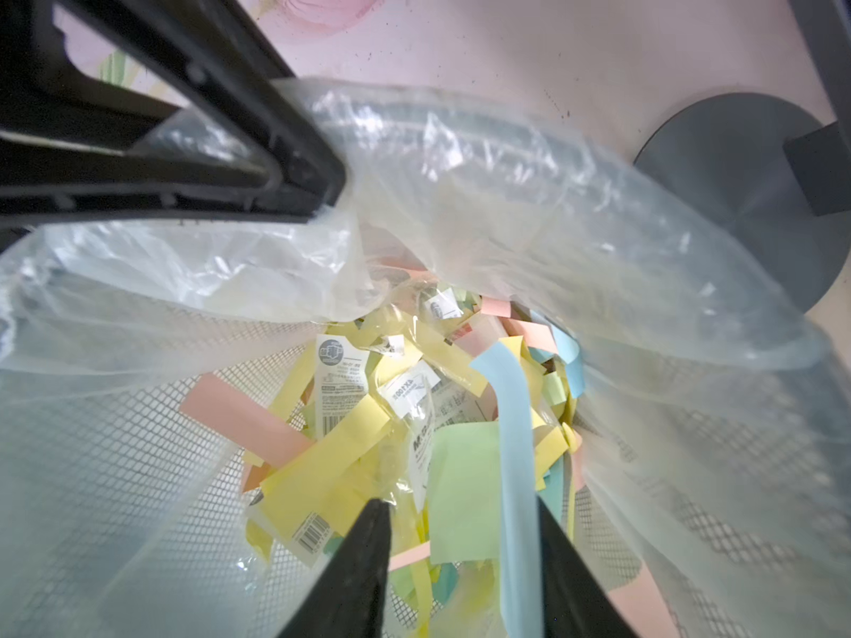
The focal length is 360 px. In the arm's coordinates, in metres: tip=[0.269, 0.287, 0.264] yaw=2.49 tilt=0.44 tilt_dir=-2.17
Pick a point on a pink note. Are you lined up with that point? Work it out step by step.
Pink note: pixel (534, 333)
Where the gripper would land: (457, 365)
Offset right in the image ≈ 0.046 m
Offset up in the image ≈ 0.037 m
Image right, in the arm's axes = (cos(yaw), sin(yaw)) = (cos(2.49), sin(2.49)) = (-0.795, 0.606)
Image up, in the arm's axes = (-sin(yaw), cos(yaw)) = (-0.606, -0.795)
Move = offset right × image right + offset up × image up = 0.046 × (-0.795, 0.606) + 0.037 × (-0.606, -0.795) = (-0.059, -0.002) m
Goal = tip + move = (0.269, 0.287) + (-0.059, -0.002) = (0.210, 0.285) m
Length of the move = √((-0.059)² + (-0.002)²) = 0.059 m
Lined up (within 0.02 m)? 0.059 ≥ 0.02, so no
